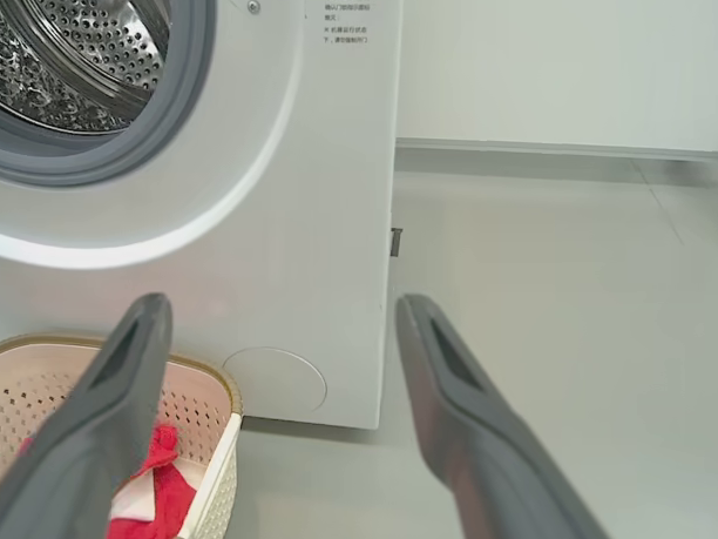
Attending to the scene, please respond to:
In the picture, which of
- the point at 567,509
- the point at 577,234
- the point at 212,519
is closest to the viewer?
the point at 567,509

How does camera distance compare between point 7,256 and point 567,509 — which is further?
point 7,256

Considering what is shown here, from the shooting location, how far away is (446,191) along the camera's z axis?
3.442 feet

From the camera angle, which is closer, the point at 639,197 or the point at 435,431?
the point at 435,431

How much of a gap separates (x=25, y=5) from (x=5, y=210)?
0.36m

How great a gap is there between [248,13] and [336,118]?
88 millimetres

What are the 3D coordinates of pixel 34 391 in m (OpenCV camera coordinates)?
(-0.319, 0.122, 0.531)

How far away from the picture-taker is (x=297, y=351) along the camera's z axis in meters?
0.53

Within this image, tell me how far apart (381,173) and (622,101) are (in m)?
0.72

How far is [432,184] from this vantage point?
107.0cm

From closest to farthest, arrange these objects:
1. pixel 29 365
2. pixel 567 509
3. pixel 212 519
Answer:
pixel 567 509, pixel 212 519, pixel 29 365

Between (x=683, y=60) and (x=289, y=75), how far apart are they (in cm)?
77.8

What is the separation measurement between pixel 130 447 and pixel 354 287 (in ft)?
1.31

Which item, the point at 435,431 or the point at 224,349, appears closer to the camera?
the point at 435,431

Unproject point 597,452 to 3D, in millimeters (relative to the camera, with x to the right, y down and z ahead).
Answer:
(233, 182, 624)

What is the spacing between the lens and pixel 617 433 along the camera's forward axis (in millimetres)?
645

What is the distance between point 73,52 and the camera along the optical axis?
0.70 m

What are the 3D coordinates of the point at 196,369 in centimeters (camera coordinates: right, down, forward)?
(-14.3, 8.9, 49.8)

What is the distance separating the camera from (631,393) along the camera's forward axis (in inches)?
27.18

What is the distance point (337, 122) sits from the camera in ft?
1.27

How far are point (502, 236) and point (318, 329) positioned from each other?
20.11 inches

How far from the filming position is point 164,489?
49.5 cm

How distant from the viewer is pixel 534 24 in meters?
0.91
